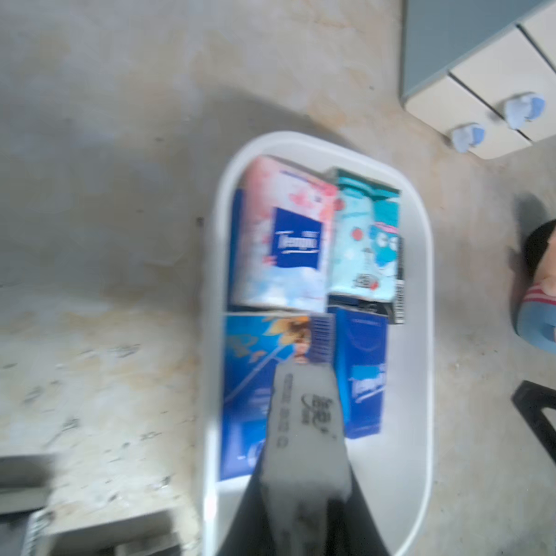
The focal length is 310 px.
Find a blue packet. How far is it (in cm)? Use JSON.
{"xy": [360, 346], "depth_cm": 18.8}
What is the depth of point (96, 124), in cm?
17.4
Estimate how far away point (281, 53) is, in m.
0.243
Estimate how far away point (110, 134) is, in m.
0.177
